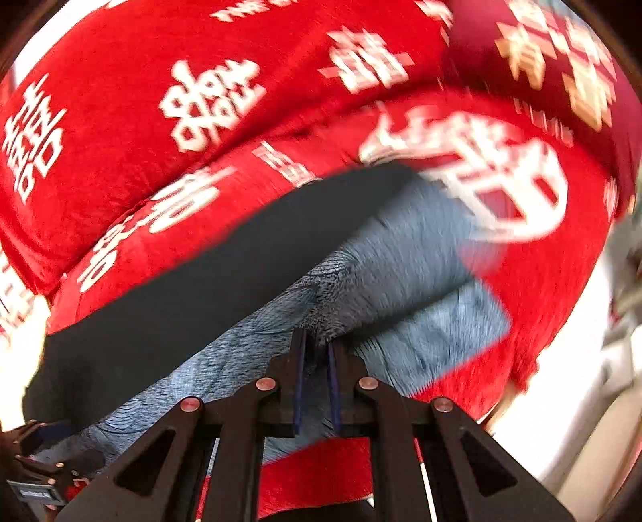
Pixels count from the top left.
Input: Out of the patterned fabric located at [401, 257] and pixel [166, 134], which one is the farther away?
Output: pixel [166, 134]
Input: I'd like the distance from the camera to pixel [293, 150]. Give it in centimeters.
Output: 35.1 centimeters
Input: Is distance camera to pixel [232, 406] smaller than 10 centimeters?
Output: yes
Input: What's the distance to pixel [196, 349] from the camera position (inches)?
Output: 5.5 inches
